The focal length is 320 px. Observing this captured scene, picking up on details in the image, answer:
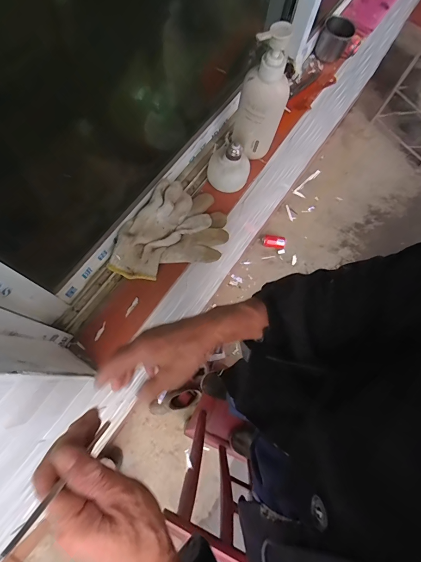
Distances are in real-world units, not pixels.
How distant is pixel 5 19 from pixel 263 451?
2.166 m

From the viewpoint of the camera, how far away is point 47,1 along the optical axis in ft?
5.163

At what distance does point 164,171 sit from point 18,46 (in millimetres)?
1728

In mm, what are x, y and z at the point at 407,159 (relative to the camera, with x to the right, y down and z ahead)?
(1071, -662, 1752)

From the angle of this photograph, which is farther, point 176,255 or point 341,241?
point 341,241

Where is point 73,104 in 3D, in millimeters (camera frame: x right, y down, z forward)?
(-835, -1075, 1932)

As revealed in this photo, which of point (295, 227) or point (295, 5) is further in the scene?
point (295, 227)

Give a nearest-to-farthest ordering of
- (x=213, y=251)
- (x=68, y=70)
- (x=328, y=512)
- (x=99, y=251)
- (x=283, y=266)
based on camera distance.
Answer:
(x=328, y=512), (x=99, y=251), (x=213, y=251), (x=283, y=266), (x=68, y=70)

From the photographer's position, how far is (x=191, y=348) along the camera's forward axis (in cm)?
34.4

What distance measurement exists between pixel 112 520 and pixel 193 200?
0.492m

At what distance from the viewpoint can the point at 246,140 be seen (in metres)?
0.582

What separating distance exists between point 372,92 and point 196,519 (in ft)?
7.827

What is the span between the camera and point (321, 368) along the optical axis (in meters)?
0.361

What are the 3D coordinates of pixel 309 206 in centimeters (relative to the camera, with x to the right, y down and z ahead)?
(52.8, -39.7, 171.7)

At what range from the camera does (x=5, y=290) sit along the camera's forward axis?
37.4 cm

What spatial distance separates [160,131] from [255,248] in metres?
1.077

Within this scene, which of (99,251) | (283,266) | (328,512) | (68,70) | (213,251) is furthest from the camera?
(68,70)

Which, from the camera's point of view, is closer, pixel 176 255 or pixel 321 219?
pixel 176 255

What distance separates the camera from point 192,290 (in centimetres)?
118.5

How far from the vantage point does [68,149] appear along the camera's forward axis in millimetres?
2082

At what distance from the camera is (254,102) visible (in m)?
0.505

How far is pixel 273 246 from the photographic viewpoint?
1.638 metres

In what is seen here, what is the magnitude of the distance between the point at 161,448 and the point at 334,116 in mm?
1495
